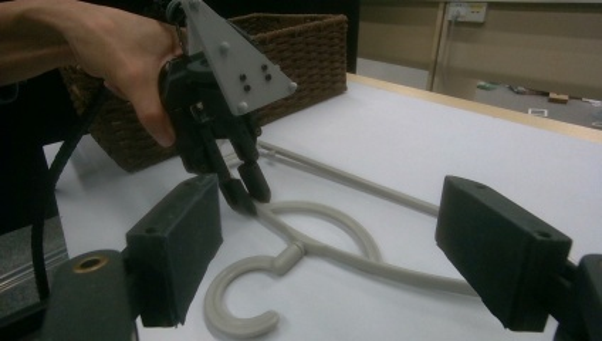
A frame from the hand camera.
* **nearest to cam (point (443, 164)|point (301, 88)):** point (443, 164)
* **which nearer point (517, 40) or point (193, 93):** point (193, 93)
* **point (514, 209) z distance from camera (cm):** 7.7
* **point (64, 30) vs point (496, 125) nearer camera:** point (64, 30)
